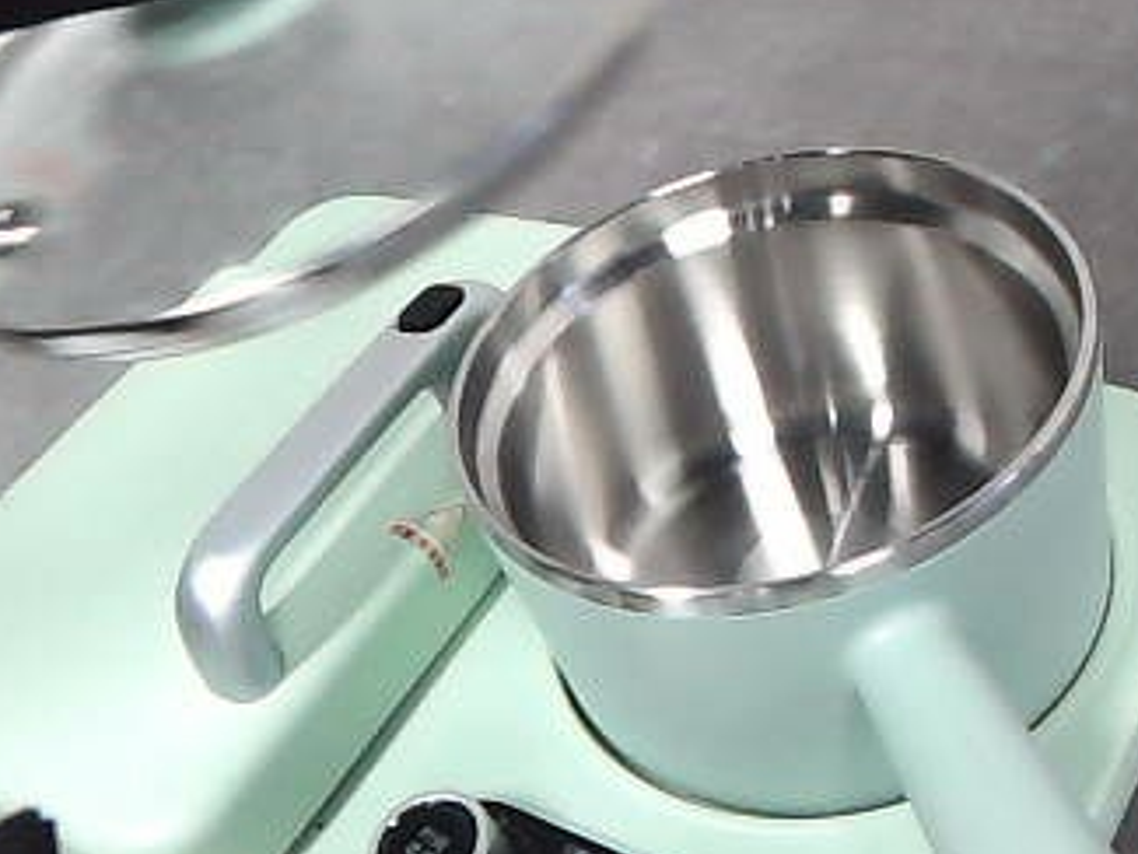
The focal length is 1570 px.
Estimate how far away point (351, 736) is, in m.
0.43
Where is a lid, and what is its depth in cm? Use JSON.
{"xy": [78, 166], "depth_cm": 32.3}
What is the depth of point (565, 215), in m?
0.69
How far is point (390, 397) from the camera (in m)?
0.43
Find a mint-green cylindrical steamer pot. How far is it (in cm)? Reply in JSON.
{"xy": [779, 421], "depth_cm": 44.1}
